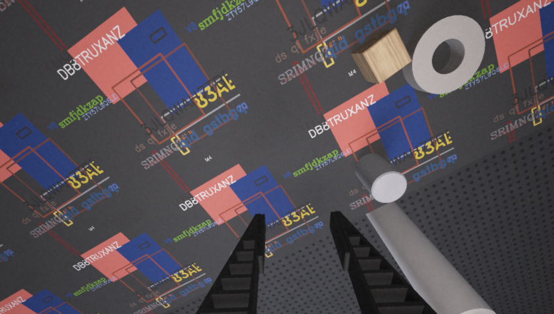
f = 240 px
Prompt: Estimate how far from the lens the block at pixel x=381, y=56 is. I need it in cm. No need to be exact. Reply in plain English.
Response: The distance between the lens and the block at pixel x=381, y=56 is 22 cm.

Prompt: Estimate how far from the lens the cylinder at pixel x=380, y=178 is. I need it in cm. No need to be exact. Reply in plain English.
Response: The distance between the lens and the cylinder at pixel x=380, y=178 is 24 cm.

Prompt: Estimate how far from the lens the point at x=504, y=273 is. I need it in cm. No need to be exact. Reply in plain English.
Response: The distance between the lens and the point at x=504, y=273 is 127 cm.

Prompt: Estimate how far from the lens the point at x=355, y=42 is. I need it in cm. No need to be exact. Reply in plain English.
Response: The distance between the lens and the point at x=355, y=42 is 24 cm.

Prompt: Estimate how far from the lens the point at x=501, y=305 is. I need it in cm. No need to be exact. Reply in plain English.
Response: The distance between the lens and the point at x=501, y=305 is 137 cm.

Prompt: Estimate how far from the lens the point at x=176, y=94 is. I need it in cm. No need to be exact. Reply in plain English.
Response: The distance between the lens and the point at x=176, y=94 is 25 cm.

